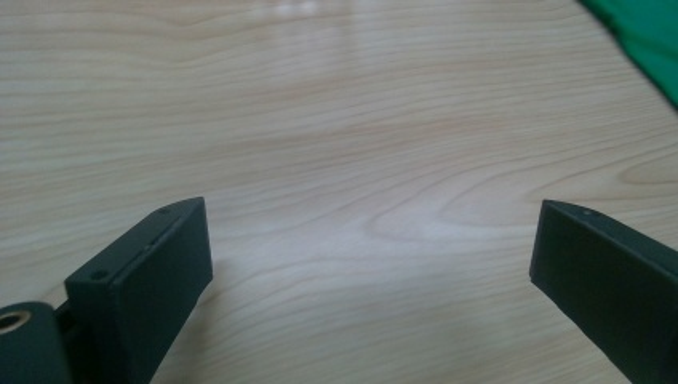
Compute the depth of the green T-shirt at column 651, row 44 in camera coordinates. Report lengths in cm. 20.1 cm or so.
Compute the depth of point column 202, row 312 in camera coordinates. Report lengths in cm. 10.1 cm or so.
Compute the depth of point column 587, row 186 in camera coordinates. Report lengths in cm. 14.5 cm or so.
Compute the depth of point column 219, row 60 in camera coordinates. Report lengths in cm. 15.2 cm or so.
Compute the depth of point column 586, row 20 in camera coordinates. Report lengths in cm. 21.4 cm or so.
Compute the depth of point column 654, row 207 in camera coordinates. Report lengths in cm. 14.5 cm or so.
